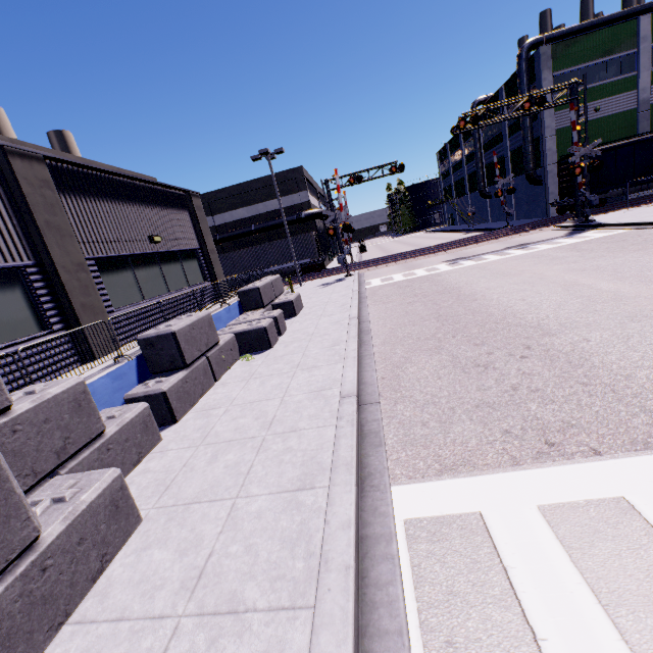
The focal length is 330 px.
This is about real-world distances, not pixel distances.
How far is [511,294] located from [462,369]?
5.97m

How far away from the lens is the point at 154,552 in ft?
12.2

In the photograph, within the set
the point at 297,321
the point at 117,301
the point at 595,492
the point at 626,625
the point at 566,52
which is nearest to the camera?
the point at 626,625

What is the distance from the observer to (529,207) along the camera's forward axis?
121 ft

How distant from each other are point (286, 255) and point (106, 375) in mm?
26742

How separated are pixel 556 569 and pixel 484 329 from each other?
6.56 metres

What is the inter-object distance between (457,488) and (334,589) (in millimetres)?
1888

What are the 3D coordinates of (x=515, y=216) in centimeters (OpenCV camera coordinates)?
(2337, -1354, 4031)

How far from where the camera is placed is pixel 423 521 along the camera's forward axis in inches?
141

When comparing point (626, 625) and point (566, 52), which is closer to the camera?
point (626, 625)

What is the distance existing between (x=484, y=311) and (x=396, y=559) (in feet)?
27.9

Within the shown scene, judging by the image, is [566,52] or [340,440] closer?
[340,440]

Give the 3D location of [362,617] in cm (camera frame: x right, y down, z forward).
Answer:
(31, 247, 277)

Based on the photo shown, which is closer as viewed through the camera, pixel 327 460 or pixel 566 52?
pixel 327 460

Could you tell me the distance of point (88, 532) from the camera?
354cm

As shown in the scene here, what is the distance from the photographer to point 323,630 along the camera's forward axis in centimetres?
255

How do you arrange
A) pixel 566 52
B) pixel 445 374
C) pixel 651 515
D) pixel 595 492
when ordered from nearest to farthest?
pixel 651 515 → pixel 595 492 → pixel 445 374 → pixel 566 52

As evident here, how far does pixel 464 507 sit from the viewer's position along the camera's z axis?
143 inches

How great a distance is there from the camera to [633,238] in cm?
1532

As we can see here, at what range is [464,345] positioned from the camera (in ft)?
26.1

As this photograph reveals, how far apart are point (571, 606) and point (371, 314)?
1075cm

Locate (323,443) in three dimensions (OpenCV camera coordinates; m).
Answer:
(-0.04, 1.78, 4.97)

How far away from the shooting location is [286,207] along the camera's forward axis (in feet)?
116
